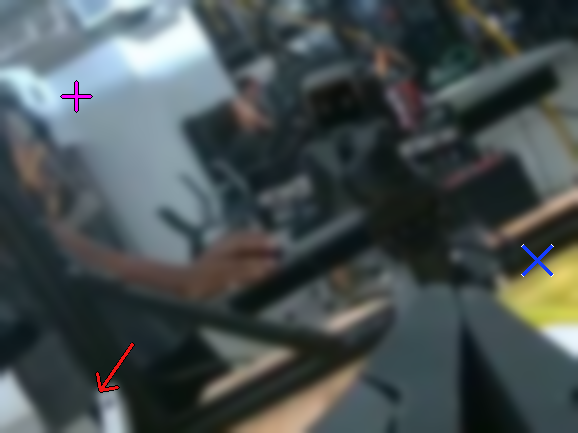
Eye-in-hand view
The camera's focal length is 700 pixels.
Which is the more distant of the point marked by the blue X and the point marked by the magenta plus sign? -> The point marked by the magenta plus sign
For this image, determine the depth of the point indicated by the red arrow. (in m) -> Approx. 0.786 m
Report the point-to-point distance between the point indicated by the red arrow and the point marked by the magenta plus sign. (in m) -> Approx. 5.040 m
